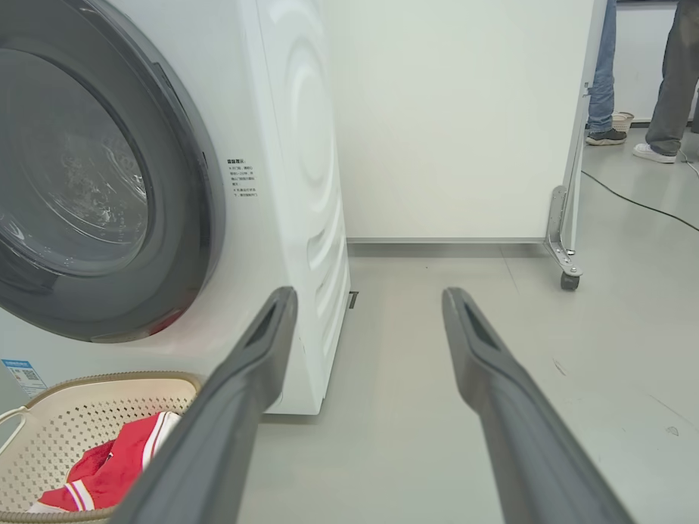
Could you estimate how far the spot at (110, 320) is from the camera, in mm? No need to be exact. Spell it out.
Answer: Five hundred ten millimetres.
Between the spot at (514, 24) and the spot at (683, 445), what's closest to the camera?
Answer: The spot at (683, 445).
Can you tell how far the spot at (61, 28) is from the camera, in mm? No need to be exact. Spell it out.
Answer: Three hundred fifty-four millimetres.
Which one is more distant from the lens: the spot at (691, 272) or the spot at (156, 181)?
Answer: The spot at (691, 272).
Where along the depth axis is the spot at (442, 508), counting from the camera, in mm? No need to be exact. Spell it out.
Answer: Four hundred sixty-four millimetres.
